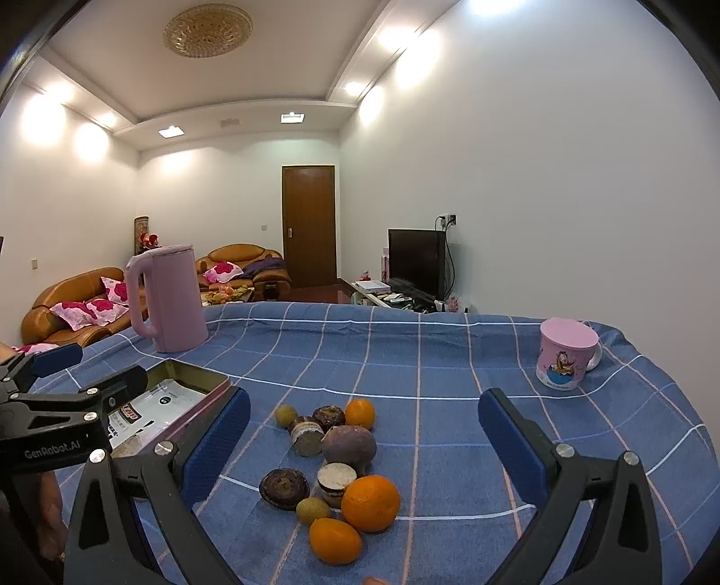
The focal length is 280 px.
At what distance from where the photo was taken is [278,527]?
16.5 centimetres

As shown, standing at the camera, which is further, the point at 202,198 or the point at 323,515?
the point at 202,198

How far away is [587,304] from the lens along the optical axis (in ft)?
2.723

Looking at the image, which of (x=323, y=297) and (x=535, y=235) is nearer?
(x=535, y=235)

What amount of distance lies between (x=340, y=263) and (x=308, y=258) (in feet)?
1.854

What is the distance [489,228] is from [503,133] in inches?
21.62

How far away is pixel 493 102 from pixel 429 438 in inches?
64.20

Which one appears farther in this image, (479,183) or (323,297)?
(323,297)

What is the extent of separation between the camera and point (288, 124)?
142.25 inches

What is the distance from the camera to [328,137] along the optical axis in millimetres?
4078

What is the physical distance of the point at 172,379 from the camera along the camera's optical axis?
0.357 m

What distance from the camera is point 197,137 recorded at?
3311 mm

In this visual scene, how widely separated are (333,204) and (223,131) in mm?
2346

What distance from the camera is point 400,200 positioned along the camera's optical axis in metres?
2.358

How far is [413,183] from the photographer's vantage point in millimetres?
2091

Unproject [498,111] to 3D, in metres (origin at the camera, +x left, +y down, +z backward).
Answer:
(-0.725, -1.060, -1.061)

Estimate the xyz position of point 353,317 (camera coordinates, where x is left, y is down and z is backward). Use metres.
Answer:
(0.019, 0.015, -0.525)

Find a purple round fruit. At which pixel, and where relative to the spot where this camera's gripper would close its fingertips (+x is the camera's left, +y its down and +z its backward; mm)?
[348, 444], offset (14, 82, -94)

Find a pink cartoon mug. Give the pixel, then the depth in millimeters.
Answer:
[568, 358], 312 millimeters
